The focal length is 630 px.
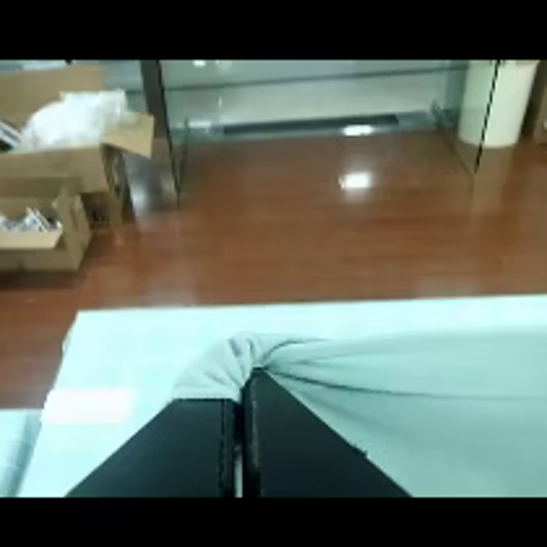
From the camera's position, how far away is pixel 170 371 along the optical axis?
37.55 inches

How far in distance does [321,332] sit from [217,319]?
17.3 cm

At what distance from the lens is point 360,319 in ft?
3.33

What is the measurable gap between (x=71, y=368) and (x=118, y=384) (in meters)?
0.09

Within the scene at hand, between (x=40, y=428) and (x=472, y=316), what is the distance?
682 mm

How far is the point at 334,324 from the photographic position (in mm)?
1006

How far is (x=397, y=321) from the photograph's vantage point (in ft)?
3.30

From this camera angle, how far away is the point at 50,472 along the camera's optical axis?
0.82m

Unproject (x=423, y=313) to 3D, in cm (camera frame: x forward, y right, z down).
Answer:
(101.8, 24.1, 6.5)

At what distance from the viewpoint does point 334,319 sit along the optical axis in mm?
1016

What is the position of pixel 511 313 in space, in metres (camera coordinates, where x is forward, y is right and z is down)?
(1.011, 0.378, 0.064)

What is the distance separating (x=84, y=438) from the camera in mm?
863

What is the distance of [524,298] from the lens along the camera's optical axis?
3.409 feet

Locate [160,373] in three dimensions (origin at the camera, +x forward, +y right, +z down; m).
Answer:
(0.952, -0.174, 0.154)

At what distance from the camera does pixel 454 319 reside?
1.01 metres
